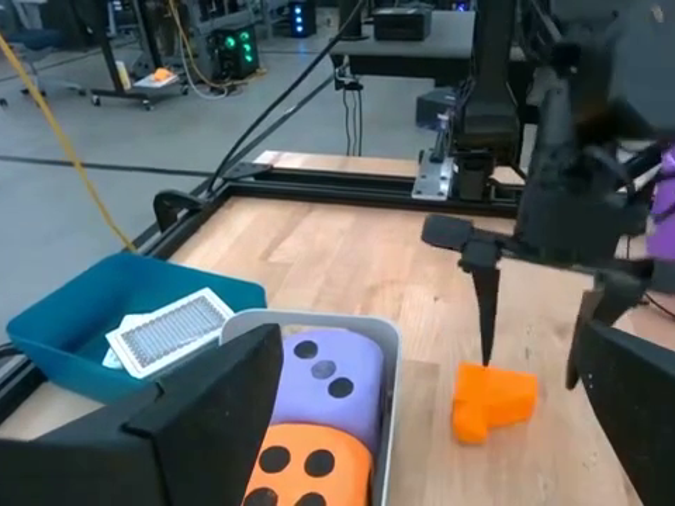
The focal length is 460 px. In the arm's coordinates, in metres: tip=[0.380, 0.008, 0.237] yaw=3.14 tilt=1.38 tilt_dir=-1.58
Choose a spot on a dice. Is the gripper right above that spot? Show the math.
Dice: at (321, 378)
Where the gripper would land: below the picture
Offset right in the picture ≈ -0.050 m
Offset up in the picture ≈ 0.132 m
Picture right, in the arm's axes = (cos(yaw), sin(yaw)) = (cos(3.14), sin(3.14)) = (-1.000, 0.002)
Picture up, in the arm's axes = (-sin(yaw), cos(yaw)) = (-0.002, -1.000)
Move = offset right × picture right + offset up × picture up = -0.050 × (-1.000, 0.002) + 0.132 × (-0.002, -1.000) = (0.050, -0.132) m
New position = tip + move = (0.380, 0.008) + (0.050, -0.132) = (0.430, -0.124) m
Distance to move = √(0.050² + (-0.132)²) = 0.141 m
Lined up (within 0.02 m)? 0.141 ≥ 0.02, so no
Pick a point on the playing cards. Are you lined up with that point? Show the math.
Playing cards: at (172, 328)
Where the gripper would land: below the picture
Offset right in the picture ≈ -0.184 m
Offset up in the picture ≈ 0.209 m
Picture right, in the arm's axes = (cos(yaw), sin(yaw)) = (cos(3.14), sin(3.14)) = (-1.000, 0.002)
Picture up, in the arm's axes = (-sin(yaw), cos(yaw)) = (-0.002, -1.000)
Move = offset right × picture right + offset up × picture up = -0.184 × (-1.000, 0.002) + 0.209 × (-0.002, -1.000) = (0.184, -0.209) m
New position = tip + move = (0.380, 0.008) + (0.184, -0.209) = (0.564, -0.201) m
Distance to move = √(0.184² + (-0.209)²) = 0.278 m
Lined up (within 0.02 m)? 0.278 ≥ 0.02, so no
